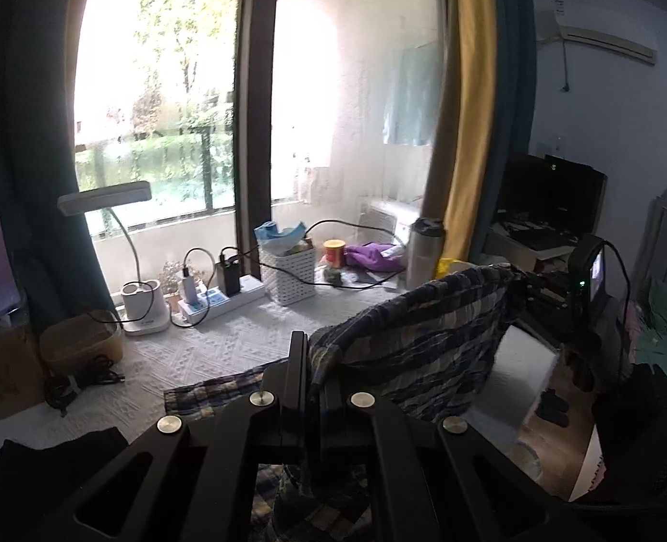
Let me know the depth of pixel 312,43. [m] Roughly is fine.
Depth: 0.57 meters.

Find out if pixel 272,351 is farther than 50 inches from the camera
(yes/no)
No.

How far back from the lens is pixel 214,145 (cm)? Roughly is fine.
The depth is 57 centimeters.

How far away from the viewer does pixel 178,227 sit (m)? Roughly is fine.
Depth: 0.59 meters.

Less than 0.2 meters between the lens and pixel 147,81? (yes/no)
No.

